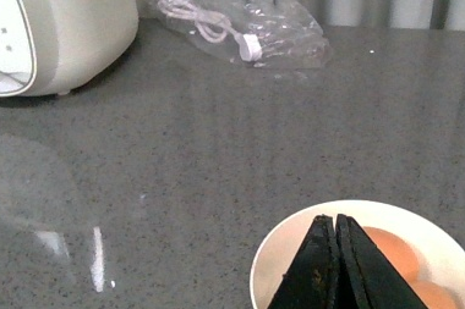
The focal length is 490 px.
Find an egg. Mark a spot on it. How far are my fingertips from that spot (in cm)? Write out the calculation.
Where the fingertips would meet: pixel (321, 231), depth: about 10.0 cm
Egg: pixel (395, 249), depth: about 27.0 cm
Forward = object depth - fingertip depth = 27.0 - 10.0 = 17.0 cm
Right of the fingertips: about 5.4 cm
Down from the fingertips: about 4.8 cm
Total distance = sqrt(forward^2 + right^2 + down^2) = sqrt(17.0^2 + 5.4^2 + 4.8^2) = 18.5 cm
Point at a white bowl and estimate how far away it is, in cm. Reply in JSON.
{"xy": [447, 265], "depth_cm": 26.8}
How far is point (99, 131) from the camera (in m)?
0.447
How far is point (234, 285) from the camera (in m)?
0.299
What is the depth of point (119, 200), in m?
0.366
